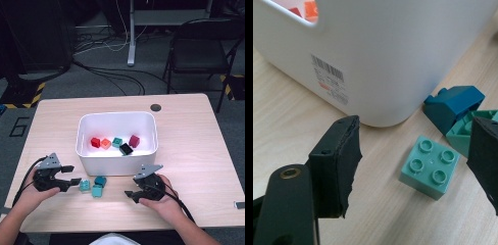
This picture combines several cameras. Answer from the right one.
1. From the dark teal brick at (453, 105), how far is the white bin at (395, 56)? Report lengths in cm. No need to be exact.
Roughly 7 centimetres
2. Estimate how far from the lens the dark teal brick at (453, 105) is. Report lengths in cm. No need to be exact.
Roughly 16 centimetres
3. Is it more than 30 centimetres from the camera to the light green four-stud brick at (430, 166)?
No
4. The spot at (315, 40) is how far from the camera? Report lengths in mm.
Roughly 119 millimetres
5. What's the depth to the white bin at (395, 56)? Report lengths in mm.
Roughly 107 millimetres
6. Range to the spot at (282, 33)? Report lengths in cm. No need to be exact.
Roughly 14 centimetres
